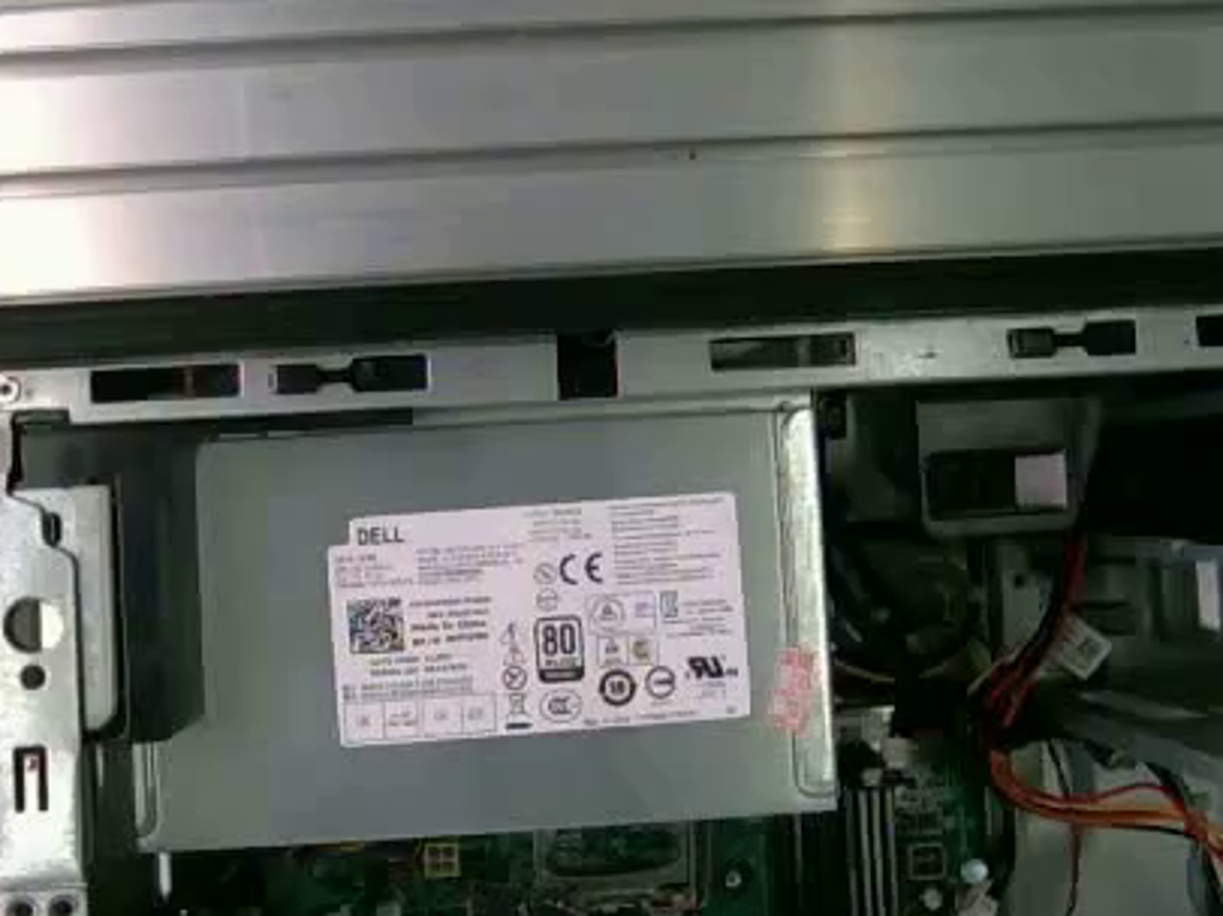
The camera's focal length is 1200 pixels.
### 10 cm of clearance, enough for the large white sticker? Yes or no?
yes

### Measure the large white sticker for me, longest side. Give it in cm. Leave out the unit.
7.8

